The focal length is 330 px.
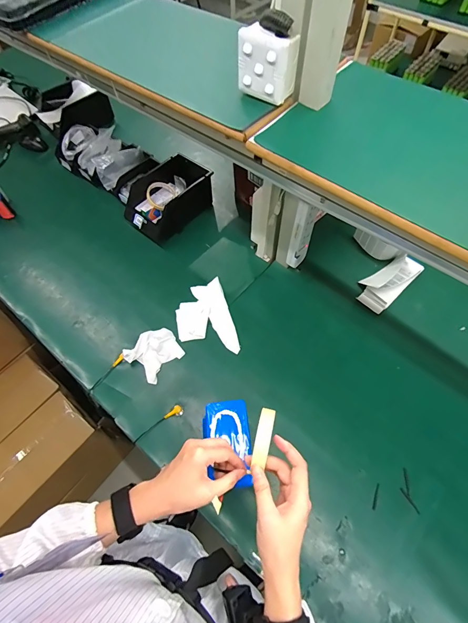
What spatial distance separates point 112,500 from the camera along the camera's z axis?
0.428 meters

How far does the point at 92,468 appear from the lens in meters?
1.239

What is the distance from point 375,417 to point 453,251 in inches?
17.65

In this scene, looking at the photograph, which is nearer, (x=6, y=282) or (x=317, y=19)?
(x=317, y=19)

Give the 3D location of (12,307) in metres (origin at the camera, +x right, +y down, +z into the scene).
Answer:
(-0.620, -0.011, 0.929)

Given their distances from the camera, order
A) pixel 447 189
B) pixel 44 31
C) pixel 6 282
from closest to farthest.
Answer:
pixel 447 189
pixel 44 31
pixel 6 282

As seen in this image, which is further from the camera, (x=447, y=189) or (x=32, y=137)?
(x=32, y=137)

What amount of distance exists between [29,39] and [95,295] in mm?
604

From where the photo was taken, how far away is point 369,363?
0.789 m

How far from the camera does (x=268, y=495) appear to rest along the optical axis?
1.349 feet

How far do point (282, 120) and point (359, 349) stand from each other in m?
0.533

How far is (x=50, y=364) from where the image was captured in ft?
4.320

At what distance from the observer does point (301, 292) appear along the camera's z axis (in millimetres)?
910

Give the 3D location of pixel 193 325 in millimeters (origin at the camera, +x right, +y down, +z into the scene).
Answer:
(-103, 36, 852)

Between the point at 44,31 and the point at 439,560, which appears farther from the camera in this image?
the point at 44,31

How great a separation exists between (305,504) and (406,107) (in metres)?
0.580

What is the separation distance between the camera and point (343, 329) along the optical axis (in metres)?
0.834

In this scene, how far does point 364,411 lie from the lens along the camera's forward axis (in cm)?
74.9

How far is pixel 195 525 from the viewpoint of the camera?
1.266 metres

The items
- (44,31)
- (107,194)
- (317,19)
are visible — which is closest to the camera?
(317,19)

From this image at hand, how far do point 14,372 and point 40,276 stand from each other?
0.474m

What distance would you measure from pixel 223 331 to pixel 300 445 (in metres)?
0.320

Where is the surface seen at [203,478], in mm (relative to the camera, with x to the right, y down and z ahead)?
(-40, 217, 431)
